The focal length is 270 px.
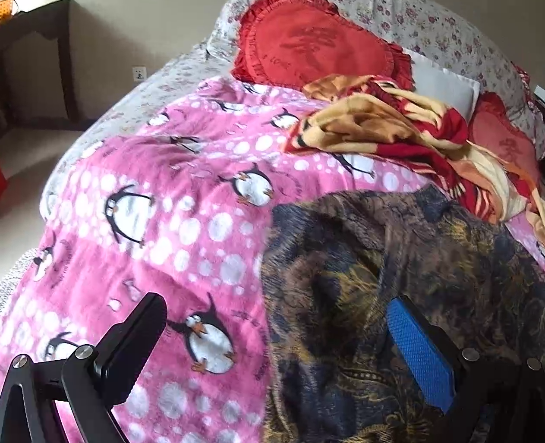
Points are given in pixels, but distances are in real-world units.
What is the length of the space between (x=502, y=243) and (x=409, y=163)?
0.507ft

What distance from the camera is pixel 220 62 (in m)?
0.619

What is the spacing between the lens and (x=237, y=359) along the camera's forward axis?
0.527ft

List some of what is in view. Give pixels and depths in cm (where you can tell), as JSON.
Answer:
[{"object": "dark garment", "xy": [418, 289], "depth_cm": 17.5}, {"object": "red heart-shaped cushion", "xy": [306, 43], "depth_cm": 50.8}, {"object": "dark table", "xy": [15, 35]}, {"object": "pink penguin blanket", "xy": [159, 220], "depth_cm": 20.4}]

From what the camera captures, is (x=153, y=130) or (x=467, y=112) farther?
(x=467, y=112)

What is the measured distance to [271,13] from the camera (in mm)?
531

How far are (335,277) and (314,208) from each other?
0.050 metres

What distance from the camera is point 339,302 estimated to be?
0.550 feet

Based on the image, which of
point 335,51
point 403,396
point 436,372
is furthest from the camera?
point 335,51

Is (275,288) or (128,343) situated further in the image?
(275,288)

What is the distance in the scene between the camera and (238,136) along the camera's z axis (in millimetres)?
319

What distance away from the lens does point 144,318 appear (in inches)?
3.47

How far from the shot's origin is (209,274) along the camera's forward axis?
0.618ft

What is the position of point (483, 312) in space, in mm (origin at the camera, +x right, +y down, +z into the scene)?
(193, 83, 175)

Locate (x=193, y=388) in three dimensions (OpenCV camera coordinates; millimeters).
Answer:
(-51, 105, 139)

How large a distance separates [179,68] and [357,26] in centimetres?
46.0

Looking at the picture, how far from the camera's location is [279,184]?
0.230 m

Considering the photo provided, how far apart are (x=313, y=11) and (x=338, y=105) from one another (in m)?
0.452
